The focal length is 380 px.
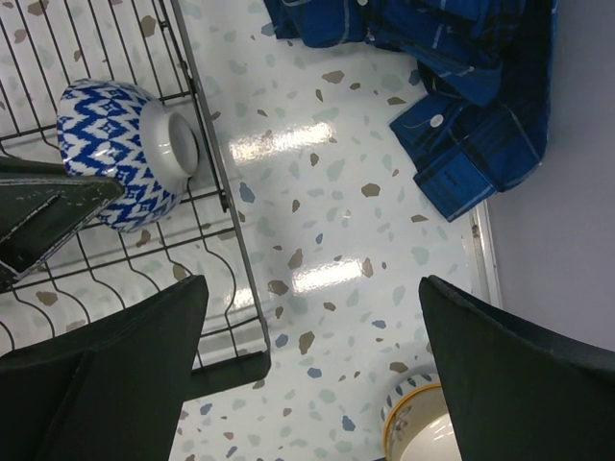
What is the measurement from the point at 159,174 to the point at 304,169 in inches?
5.88

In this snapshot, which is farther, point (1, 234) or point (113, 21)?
point (113, 21)

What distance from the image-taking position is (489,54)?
0.841ft

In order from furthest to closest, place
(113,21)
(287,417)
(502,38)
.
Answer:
1. (287,417)
2. (113,21)
3. (502,38)

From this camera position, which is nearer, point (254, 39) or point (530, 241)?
point (254, 39)

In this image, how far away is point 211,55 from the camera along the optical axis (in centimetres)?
34.6

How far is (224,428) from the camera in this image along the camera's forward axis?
40.3 centimetres

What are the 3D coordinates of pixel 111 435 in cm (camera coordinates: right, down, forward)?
(-4.4, 4.3, 8.1)

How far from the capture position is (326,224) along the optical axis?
0.381m

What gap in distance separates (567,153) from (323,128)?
0.692ft

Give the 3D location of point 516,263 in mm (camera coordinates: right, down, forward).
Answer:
(222, 30, 414)

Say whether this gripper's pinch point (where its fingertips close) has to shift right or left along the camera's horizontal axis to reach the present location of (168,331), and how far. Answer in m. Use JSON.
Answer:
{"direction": "left", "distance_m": 0.042}

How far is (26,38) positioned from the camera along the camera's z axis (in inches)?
12.89

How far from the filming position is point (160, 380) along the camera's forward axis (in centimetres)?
10.6

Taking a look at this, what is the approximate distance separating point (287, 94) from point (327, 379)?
29.6 cm

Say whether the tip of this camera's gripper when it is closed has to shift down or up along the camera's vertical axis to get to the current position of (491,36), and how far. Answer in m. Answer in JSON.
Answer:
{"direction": "up", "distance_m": 0.149}

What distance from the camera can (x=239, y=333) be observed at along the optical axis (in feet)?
1.273

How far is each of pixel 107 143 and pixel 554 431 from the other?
25.6 cm

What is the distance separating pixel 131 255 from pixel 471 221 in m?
0.359

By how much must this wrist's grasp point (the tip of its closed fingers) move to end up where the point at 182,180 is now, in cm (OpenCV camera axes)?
(-9.8, -6.0, 13.1)

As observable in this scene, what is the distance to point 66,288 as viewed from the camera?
0.363 meters

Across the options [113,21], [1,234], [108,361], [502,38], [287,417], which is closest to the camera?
[108,361]

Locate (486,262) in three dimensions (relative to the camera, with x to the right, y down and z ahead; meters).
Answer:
(0.195, 0.030, 0.429)

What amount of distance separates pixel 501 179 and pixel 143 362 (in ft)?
1.128

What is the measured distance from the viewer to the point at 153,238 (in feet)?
1.197

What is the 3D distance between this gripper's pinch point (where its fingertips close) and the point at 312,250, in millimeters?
234
